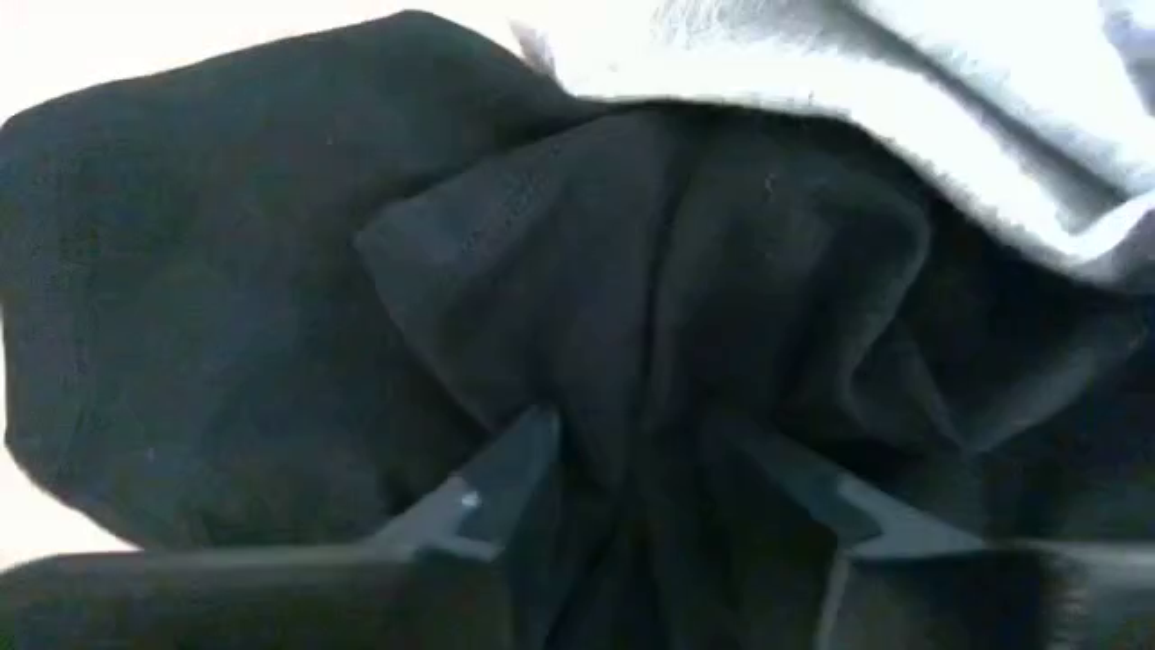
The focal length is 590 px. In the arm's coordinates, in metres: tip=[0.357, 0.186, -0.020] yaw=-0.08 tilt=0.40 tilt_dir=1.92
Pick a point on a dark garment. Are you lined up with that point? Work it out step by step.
Dark garment: at (358, 246)
Going straight down, the gripper lands at: (644, 425)
Offset right in the image ≈ -0.051 m
Offset up in the image ≈ 0.033 m
Image right, in the arm's axes = (cos(yaw), sin(yaw)) = (cos(-0.08), sin(-0.08)) = (0.997, -0.080)
Image up, in the arm's axes = (-sin(yaw), cos(yaw)) = (0.080, 0.997)
Move = offset right * image right + offset up * image up = -0.051 * (0.997, -0.080) + 0.033 * (0.080, 0.997) = (-0.048, 0.037) m
Target = tip + move = (0.357, 0.186) + (-0.048, 0.037) = (0.309, 0.223) m
Distance to move = sqrt((-0.048)^2 + 0.037^2) = 0.061 m
Lined up (within 0.02 m)? 0.061 >= 0.02, so no
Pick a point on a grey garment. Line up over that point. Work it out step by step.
Grey garment: at (984, 82)
Going straight down, the gripper lands at: (644, 425)
Offset right in the image ≈ 0.054 m
Offset up in the image ≈ 0.057 m
Image right, in the arm's axes = (cos(yaw), sin(yaw)) = (cos(-0.08), sin(-0.08)) = (0.997, -0.080)
Image up, in the arm's axes = (-sin(yaw), cos(yaw)) = (0.080, 0.997)
Move = offset right * image right + offset up * image up = 0.054 * (0.997, -0.080) + 0.057 * (0.080, 0.997) = (0.058, 0.053) m
Target = tip + move = (0.357, 0.186) + (0.058, 0.053) = (0.415, 0.239) m
Distance to move = sqrt(0.058^2 + 0.053^2) = 0.079 m
Already lined up (within 0.02 m)? 0.079 >= 0.02, so no
